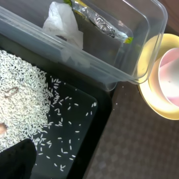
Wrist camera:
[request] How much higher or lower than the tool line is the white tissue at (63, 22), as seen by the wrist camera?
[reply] up by 2.2 inches
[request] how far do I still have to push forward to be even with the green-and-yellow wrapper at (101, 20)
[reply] approx. 8.4 inches
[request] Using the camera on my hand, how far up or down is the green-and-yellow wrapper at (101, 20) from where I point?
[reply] up by 2.3 inches
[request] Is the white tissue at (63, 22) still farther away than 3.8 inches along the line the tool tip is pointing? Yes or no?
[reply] yes
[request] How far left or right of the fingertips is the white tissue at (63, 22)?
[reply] left by 2.7 inches
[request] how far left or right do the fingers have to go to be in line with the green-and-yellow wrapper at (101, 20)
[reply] left by 0.3 inches
